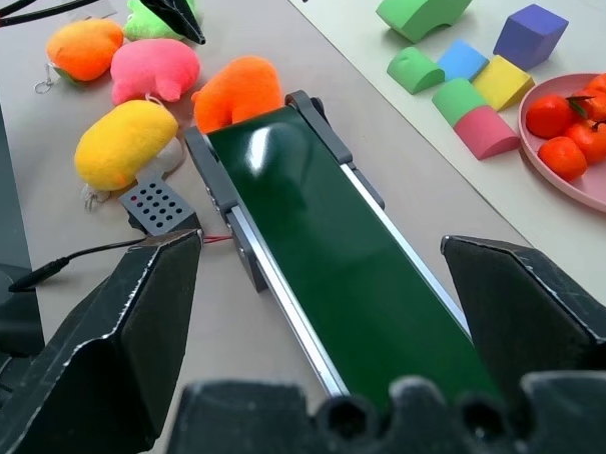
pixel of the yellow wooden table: Not visible
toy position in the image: (84, 49)
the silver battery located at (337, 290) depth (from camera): Not in view
